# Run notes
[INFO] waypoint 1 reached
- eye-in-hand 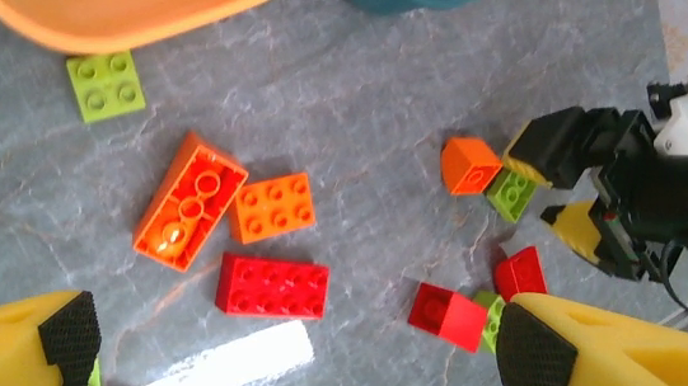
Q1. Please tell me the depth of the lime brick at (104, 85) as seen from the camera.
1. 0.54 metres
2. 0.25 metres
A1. 2. 0.25 metres

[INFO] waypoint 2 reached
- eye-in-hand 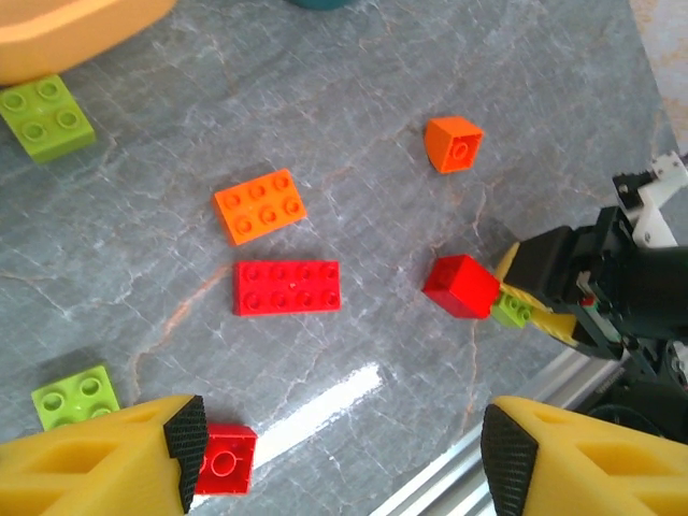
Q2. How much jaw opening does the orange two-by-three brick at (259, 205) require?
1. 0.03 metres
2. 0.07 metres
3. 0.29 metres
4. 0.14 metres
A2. 1. 0.03 metres

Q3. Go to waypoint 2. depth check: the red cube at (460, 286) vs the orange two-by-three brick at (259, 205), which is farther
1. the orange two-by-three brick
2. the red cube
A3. 2. the red cube

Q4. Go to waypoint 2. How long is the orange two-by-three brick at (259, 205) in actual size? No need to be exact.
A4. 0.05 metres.

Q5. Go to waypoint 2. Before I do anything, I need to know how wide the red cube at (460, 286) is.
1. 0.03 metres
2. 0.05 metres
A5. 2. 0.05 metres

